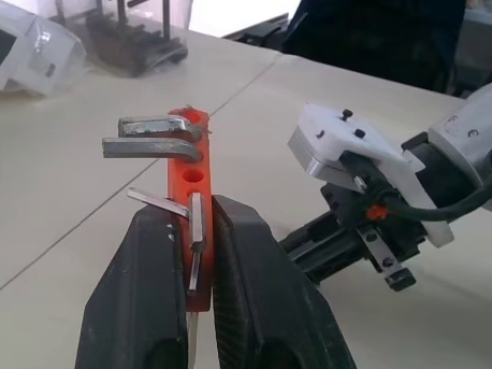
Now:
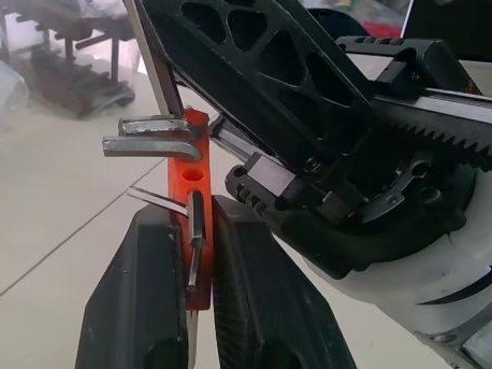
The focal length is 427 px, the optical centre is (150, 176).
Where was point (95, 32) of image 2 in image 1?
out of view
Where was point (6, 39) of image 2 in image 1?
[62, 6]
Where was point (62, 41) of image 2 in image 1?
[115, 1]
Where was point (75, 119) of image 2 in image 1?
[130, 78]
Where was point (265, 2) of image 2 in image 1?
moved
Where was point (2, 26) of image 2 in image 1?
out of view
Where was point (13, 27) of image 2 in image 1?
out of view
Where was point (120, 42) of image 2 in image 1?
out of view
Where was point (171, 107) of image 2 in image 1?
moved
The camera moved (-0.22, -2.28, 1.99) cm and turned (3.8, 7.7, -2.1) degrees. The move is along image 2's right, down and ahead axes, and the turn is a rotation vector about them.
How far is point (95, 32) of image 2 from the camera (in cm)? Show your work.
Same point in image 1: out of view, so can't triangulate
Estimated depth ≈ 52.4 cm
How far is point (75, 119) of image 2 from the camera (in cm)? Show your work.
Same point in image 1: (130, 78)
Lens distortion: small
With the camera's turn undone = (130, 78) rotated by (-3.8, -7.7, 2.1) degrees = (76, 104)
Disparity in y = 104 - 119 = -15 px
Pixels from centre = 104 - 176 = -72 px
Depth = (focal length * move down - pixels from centre * move ahead) / disparity = (427 * (-2.28) - (-72) * 1.99) / (-15) = (-973.56 - (-143.28)) / (-15) = -830.28 / (-15) = 55.4 cm
